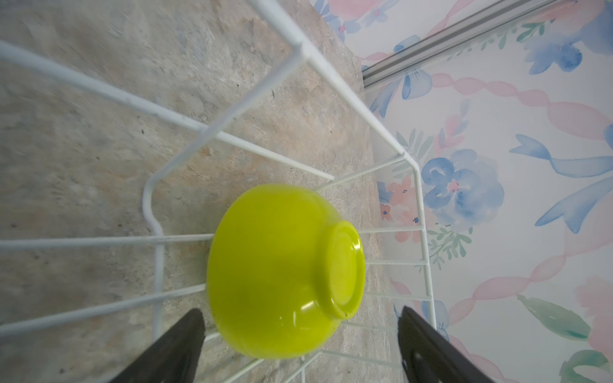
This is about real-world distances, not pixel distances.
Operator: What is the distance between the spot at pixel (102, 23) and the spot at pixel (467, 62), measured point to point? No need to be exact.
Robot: 57 centimetres
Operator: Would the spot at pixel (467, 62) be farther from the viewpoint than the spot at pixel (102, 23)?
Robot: Yes
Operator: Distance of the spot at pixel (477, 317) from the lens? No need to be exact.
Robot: 44 centimetres
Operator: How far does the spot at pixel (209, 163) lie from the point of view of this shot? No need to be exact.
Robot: 16 centimetres
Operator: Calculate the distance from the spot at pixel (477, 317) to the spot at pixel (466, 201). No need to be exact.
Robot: 22 centimetres
